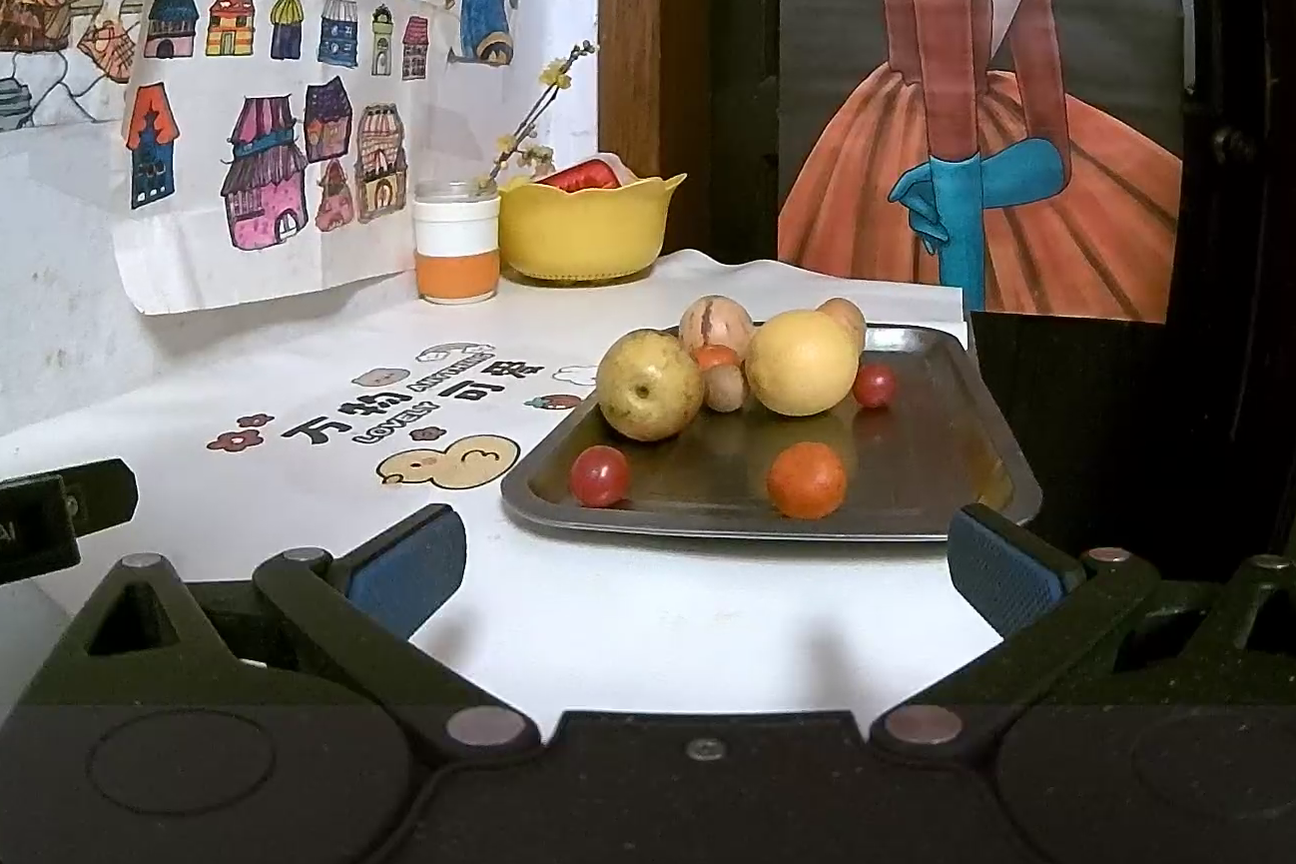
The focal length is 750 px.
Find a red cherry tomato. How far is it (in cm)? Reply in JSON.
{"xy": [600, 473], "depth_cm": 28.6}
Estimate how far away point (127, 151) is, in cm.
36.2
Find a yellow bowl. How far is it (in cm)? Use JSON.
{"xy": [595, 235], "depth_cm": 70.2}
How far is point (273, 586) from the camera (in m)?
0.07
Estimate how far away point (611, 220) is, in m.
0.70
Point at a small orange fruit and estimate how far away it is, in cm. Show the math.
Location: (806, 482)
Endpoints: (766, 480), (847, 480)
Apparent span = 847 - 766 = 81 px
Real span ≈ 3.0 cm
Distance from the camera = focal length × real span / apparent span = 750 × 3.0 / 81 = 27.8 cm
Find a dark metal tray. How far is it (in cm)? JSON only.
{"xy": [928, 455], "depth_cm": 33.2}
